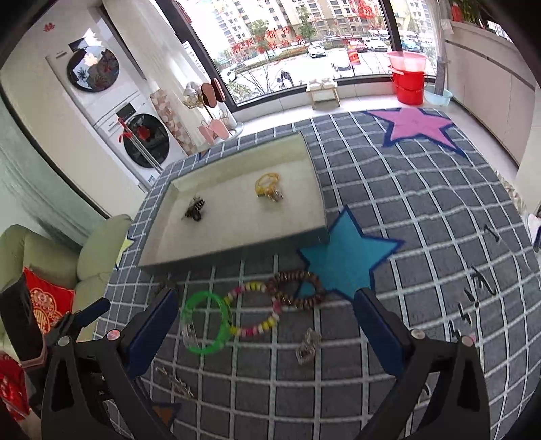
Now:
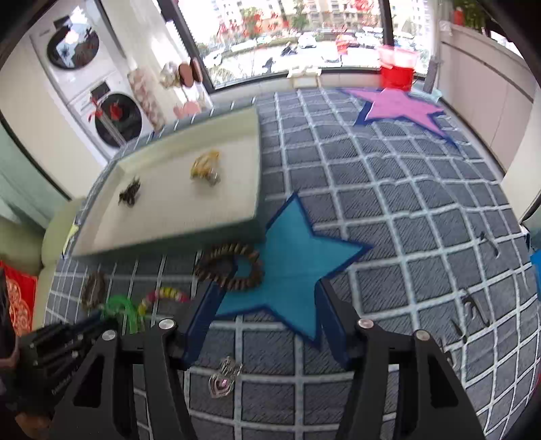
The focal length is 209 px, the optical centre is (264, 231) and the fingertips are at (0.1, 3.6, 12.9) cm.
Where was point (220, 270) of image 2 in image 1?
[296, 268]
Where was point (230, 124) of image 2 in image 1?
[279, 149]
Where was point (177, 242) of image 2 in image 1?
[252, 249]
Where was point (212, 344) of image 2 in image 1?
[295, 323]
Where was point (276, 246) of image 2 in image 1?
[336, 247]
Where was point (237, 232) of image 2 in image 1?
[306, 238]
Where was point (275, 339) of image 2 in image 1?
[344, 312]
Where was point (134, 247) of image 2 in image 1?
[209, 255]
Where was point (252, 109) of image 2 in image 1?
[298, 136]
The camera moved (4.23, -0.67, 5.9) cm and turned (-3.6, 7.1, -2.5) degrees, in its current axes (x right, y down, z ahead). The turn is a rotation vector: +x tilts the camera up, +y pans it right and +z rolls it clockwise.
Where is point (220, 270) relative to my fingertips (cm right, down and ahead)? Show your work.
Same point in image 1: (296, 268)
Lens distortion: small
Without the rotation = (296, 268) rotated by (3.6, -7.1, 2.5) degrees = (268, 255)
Parallax in x = 268 - 220 = 48 px
Pixels from centre = 268 - 264 = 4 px
Depth = (focal length · move right - pixels from centre · move ahead) / parallax = (209 · 4.23 - 4 · 5.9) / 48 = (884.07 - 23.6) / 48 = 860.47 / 48 = 17.9 cm
Right of the camera ≈ -3.9 cm
Down from the camera ≈ 3.5 cm
Offset = (right, down, depth) - fingertips = (-3.9, 3.5, 17.9) - (0.1, 3.6, 12.9) = (-4.0, -0.1, 5.0) cm
Would closing now pinch that exact spot? no
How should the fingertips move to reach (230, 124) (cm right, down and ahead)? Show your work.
Same point in image 1: (279, 149)
Lens distortion: too large to triangulate
Estimated depth ≈ 27.2 cm
Right of the camera ≈ -5.1 cm
Down from the camera ≈ -15.5 cm
Offset = (right, down, depth) - fingertips = (-5.1, -15.5, 27.2) - (0.1, 3.6, 12.9) = (-5.2, -19.1, 14.3) cm
Would closing now pinch that exact spot? no
